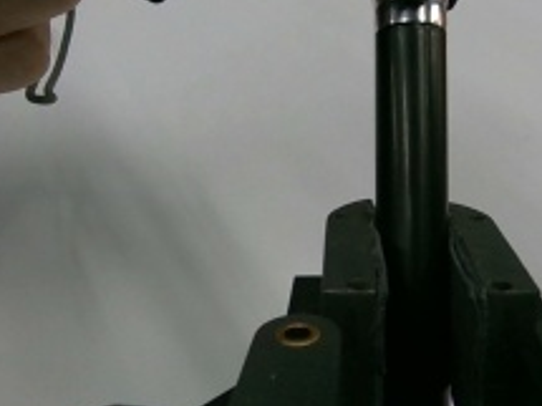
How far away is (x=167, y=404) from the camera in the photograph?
0.619 feet

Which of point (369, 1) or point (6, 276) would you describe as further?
point (369, 1)

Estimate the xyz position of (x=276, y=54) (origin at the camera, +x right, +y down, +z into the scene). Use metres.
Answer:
(0.004, -0.090, 0.336)

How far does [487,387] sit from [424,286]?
1.8cm

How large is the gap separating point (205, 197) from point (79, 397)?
9.8 centimetres

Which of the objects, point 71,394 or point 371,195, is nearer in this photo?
point 71,394

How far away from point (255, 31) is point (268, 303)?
20.5cm

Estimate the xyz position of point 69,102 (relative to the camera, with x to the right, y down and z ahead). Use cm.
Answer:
(-10.4, -5.3, 30.9)

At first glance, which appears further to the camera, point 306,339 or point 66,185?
point 66,185

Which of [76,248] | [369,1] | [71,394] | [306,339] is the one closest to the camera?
[306,339]

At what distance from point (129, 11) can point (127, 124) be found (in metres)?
0.119

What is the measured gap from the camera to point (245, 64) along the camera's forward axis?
0.330m

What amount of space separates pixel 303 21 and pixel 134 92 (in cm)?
12.3

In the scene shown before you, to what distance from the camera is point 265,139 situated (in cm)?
28.2

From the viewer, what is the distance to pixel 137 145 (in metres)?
0.282

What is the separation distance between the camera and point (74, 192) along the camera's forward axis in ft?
0.856

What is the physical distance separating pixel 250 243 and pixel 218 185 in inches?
1.53

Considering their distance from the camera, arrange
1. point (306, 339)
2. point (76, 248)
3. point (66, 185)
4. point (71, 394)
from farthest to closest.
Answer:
point (66, 185) → point (76, 248) → point (71, 394) → point (306, 339)

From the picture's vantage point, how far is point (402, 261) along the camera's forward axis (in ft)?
0.269

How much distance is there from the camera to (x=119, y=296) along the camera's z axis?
220 mm

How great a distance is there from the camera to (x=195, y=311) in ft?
0.701

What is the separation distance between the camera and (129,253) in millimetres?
235

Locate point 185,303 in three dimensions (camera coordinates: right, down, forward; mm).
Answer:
(-32, 39, 216)
